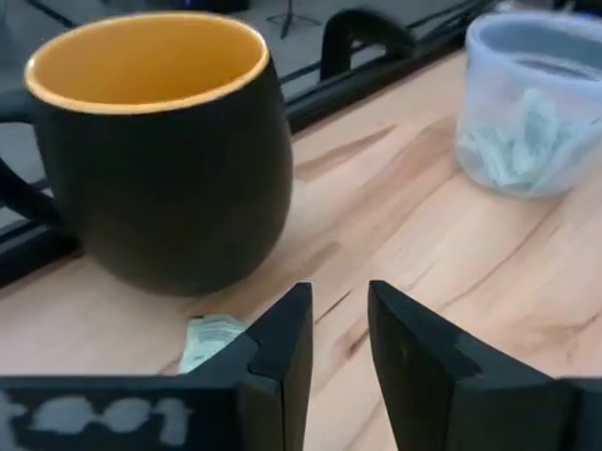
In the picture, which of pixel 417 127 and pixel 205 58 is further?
pixel 417 127

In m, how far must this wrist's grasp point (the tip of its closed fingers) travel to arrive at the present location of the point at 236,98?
0.077

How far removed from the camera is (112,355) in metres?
0.179

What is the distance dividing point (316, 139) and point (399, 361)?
0.807 feet

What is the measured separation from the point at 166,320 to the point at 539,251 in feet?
0.665

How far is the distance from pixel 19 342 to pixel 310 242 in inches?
5.79

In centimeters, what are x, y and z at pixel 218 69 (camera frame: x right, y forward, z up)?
(-3.6, 17.9, 6.8)

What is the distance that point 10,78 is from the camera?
79.64 inches

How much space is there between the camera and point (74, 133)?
12.8cm

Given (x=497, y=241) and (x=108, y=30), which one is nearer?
(x=108, y=30)

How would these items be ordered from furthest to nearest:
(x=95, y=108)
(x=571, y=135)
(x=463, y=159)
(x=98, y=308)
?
(x=463, y=159), (x=571, y=135), (x=98, y=308), (x=95, y=108)

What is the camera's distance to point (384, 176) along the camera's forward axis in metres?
0.274

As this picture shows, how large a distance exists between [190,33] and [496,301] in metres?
0.192

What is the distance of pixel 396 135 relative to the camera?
31.2 centimetres

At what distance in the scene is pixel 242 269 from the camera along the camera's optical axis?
0.187 meters

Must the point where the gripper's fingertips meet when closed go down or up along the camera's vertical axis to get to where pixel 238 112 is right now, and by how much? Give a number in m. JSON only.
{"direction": "up", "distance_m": 0.059}

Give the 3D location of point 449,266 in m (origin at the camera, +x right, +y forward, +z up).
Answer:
(0.080, 0.216, -0.022)

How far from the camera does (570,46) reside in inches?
10.11

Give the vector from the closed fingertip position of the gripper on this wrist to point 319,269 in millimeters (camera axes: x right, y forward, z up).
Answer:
(-2, 106, -3)

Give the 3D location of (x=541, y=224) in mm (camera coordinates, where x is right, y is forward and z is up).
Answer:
(144, 240, 0)

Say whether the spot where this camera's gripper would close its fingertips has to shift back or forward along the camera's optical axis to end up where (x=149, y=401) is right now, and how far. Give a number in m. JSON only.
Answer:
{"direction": "back", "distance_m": 0.075}

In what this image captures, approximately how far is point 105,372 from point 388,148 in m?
0.228

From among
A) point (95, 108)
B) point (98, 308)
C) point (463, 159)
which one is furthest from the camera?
point (463, 159)

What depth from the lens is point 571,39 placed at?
0.256m

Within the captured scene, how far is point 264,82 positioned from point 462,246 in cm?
14.6

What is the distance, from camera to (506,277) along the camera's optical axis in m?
0.211

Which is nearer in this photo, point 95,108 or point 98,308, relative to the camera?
point 95,108
